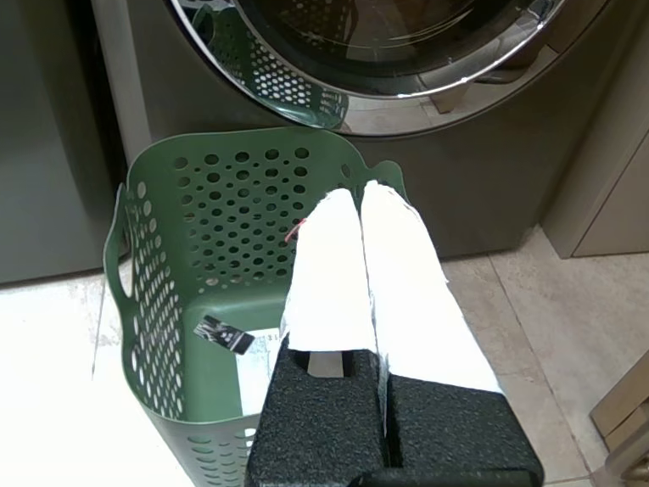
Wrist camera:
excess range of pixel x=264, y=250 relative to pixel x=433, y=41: 19 cm
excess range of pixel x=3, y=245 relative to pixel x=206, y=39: 20 cm
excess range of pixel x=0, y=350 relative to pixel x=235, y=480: 19 cm
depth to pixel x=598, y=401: 82 cm
